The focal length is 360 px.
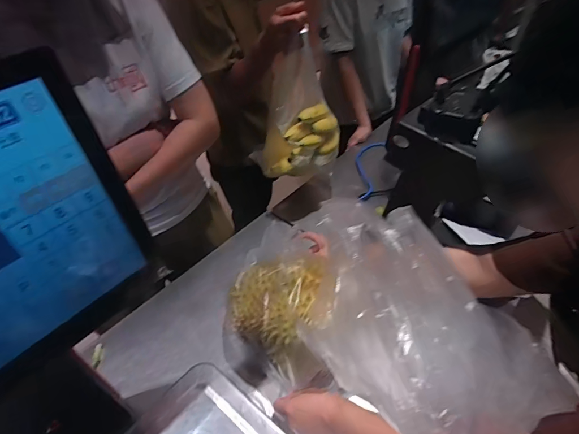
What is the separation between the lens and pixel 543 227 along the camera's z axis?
0.484 m

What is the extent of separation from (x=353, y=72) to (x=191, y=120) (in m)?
0.708

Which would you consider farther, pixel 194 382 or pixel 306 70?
pixel 306 70

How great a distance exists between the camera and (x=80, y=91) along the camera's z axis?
621mm

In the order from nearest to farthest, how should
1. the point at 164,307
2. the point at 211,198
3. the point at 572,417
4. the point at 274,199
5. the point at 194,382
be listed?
1. the point at 572,417
2. the point at 194,382
3. the point at 164,307
4. the point at 211,198
5. the point at 274,199

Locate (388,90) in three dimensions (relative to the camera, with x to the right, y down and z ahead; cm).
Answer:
(37.5, -48.0, 137.1)

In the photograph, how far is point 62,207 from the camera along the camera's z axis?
306 mm

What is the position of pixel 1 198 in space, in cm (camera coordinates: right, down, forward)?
(-21.6, -1.4, 27.3)

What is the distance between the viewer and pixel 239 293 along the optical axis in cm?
64.8

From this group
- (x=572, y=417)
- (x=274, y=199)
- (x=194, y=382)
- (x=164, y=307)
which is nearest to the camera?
(x=572, y=417)

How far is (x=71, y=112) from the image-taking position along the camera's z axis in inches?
11.37

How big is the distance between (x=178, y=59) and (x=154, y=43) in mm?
52

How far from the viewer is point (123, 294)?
384mm

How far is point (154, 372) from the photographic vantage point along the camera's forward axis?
2.245 ft

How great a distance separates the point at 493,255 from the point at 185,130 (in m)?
0.604

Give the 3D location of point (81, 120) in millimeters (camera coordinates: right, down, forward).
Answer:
(-170, -79, 295)

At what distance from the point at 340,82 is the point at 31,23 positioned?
883mm

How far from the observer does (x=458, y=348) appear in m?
0.171

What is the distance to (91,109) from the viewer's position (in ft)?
2.081

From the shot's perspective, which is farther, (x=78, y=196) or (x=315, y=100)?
(x=315, y=100)

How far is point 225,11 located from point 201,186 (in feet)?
1.410

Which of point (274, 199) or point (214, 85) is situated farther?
point (274, 199)

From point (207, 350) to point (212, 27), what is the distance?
74.2 cm
